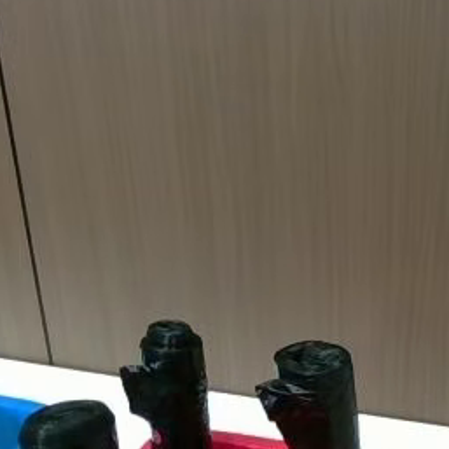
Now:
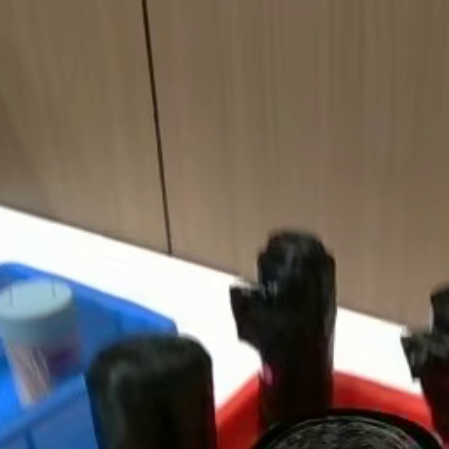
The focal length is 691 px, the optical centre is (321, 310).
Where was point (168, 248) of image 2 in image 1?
[49, 359]
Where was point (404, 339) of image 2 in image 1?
[258, 388]
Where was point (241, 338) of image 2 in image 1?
[133, 410]
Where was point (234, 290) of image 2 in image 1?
[123, 369]
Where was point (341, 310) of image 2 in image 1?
[211, 388]
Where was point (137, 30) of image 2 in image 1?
[8, 170]
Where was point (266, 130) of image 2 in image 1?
[132, 245]
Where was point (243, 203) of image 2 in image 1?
[117, 309]
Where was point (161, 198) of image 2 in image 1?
[39, 313]
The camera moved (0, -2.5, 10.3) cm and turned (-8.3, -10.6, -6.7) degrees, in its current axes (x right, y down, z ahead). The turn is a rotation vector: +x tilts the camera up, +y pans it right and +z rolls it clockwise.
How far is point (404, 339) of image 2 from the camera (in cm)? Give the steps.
Same point in image 1: (258, 388)
Lens distortion: small
Without the rotation = (258, 388) rotated by (8.3, 10.6, 6.7) degrees = (383, 287)
Disparity in y = 287 − 339 = -52 px
Pixels from centre = 287 − 310 = -23 px
Depth = (focal length × move down − pixels from centre × move ahead) ÷ disparity = (691 × (-2.5) − (-23) × 10.3) ÷ (-52) = (-1727.5 − (-236.9)) ÷ (-52) = -1490.6 ÷ (-52) = 28.7 cm
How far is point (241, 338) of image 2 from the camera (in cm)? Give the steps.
Same point in image 1: (133, 410)
Lens distortion: small
Without the rotation = (133, 410) rotated by (8.3, 10.6, 6.7) degrees = (262, 293)
Disparity in y = 293 − 338 = -45 px
Pixels from centre = 293 − 310 = -17 px
Depth = (focal length × move down − pixels from centre × move ahead) ÷ disparity = (691 × (-2.5) − (-17) × 10.3) ÷ (-45) = (-1727.5 − (-175.1)) ÷ (-45) = -1552.4 ÷ (-45) = 34.5 cm
